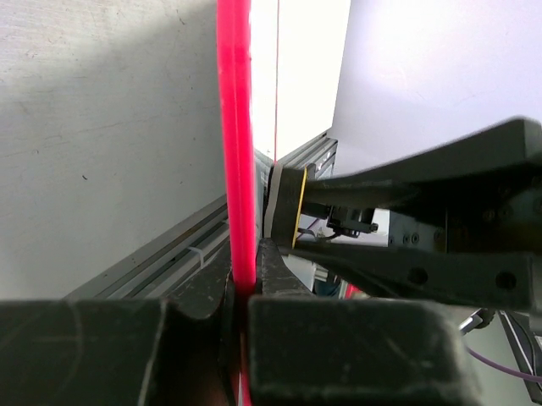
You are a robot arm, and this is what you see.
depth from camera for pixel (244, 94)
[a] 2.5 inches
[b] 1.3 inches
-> [a] 2.5 inches
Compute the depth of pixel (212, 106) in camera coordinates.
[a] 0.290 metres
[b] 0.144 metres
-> [a] 0.290 metres
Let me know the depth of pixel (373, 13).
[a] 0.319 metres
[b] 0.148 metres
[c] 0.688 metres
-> [c] 0.688 metres
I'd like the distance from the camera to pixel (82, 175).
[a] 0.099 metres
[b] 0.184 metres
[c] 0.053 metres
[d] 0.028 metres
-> [b] 0.184 metres
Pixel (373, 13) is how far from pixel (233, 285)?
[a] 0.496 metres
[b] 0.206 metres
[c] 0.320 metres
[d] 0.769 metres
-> [d] 0.769 metres
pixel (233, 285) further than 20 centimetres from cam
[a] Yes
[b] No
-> [b] No
